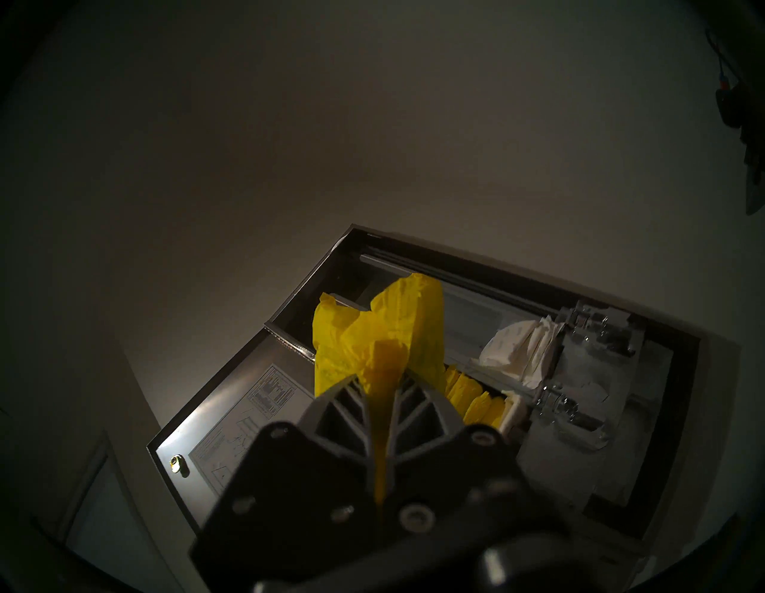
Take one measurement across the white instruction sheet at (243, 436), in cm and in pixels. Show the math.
True size ≈ 20.3 cm
Edge pixels: (205, 478), (295, 381)
Size in the image = √((295 - 205)² + (478 - 381)²) = 132 px
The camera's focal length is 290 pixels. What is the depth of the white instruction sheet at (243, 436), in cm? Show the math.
Distance = focal length × true size / size in the image = 290 × 20.3 / 132 = 44.6 cm
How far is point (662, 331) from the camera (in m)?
0.332
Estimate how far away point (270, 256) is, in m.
0.778
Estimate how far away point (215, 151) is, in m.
1.160
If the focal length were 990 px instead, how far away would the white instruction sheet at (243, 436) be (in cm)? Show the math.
Distance = focal length × true size / size in the image = 990 × 20.3 / 132 = 152.2 cm
